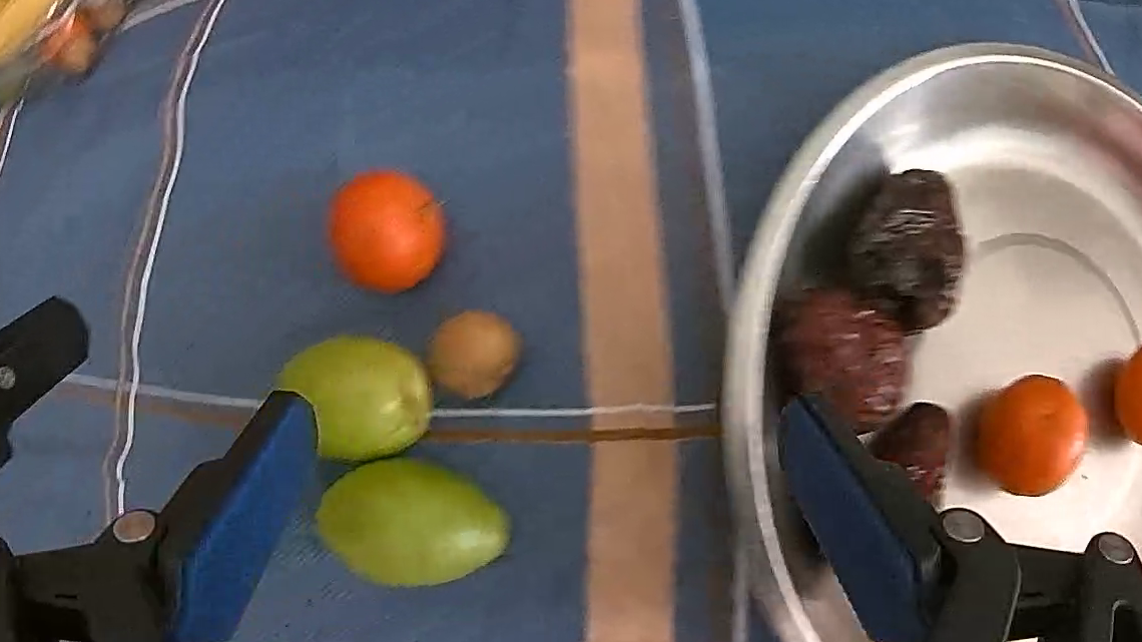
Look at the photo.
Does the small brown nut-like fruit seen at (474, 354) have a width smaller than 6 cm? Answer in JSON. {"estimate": true}
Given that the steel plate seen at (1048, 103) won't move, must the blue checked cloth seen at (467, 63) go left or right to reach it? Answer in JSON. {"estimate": "right"}
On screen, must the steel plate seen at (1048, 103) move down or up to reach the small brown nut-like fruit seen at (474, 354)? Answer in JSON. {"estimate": "down"}
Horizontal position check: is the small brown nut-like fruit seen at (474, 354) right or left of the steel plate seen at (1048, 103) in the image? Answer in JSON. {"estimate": "left"}
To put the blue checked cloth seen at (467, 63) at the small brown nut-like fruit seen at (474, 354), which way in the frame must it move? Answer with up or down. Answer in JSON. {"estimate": "down"}
